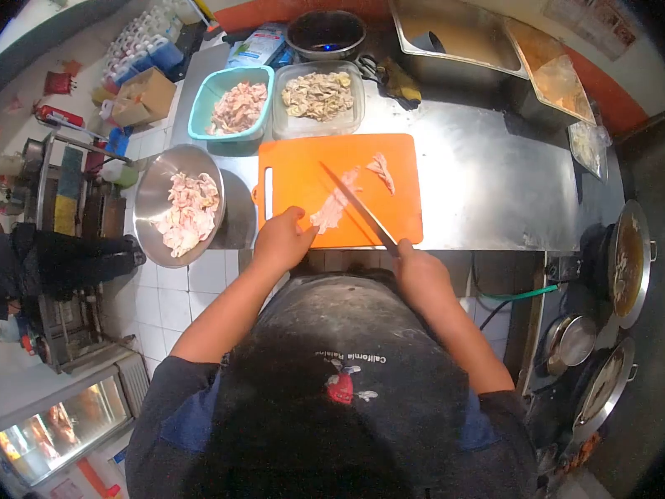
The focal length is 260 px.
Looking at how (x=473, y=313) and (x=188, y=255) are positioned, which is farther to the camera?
(x=473, y=313)

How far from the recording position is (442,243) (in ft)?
1.659

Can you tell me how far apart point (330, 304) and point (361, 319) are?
0.189ft

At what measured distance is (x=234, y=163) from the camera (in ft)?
1.870

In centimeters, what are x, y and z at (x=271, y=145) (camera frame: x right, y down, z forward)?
(-13.8, -23.7, 53.6)

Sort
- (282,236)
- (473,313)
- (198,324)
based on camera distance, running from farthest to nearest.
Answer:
(473,313) > (282,236) > (198,324)

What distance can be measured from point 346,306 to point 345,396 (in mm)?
151

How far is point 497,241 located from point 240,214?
23.35 inches

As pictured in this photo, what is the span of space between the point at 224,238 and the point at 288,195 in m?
0.190

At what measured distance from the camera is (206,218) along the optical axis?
542mm

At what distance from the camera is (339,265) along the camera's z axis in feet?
4.427

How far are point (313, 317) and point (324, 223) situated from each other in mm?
245

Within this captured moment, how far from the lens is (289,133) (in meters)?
0.541

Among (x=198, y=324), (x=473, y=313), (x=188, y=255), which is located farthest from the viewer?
(x=473, y=313)

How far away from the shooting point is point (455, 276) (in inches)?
49.85

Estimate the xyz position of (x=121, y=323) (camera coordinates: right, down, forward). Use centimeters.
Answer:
(-170.6, 60.0, 146.6)

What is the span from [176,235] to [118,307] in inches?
68.30

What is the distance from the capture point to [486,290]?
126.9cm

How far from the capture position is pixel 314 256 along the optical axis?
133.7cm

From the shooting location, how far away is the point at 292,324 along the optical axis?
319 millimetres

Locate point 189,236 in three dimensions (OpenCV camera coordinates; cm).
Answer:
(-32.4, -3.0, 51.2)

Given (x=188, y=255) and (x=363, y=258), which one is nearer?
(x=188, y=255)
